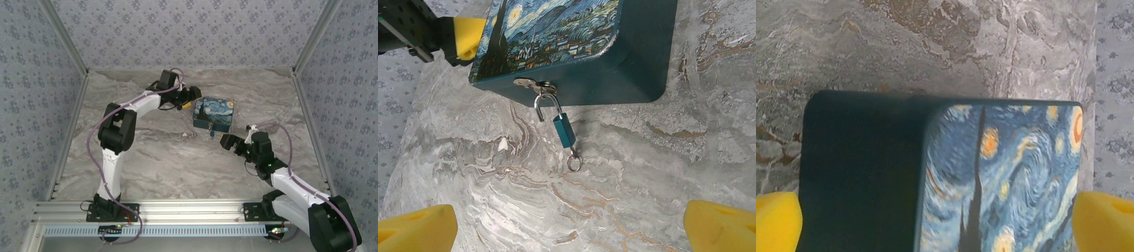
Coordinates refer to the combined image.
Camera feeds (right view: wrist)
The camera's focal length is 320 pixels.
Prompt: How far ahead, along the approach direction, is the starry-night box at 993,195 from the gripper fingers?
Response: About 0.032 meters

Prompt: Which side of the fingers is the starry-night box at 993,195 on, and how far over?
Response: 0.024 meters right

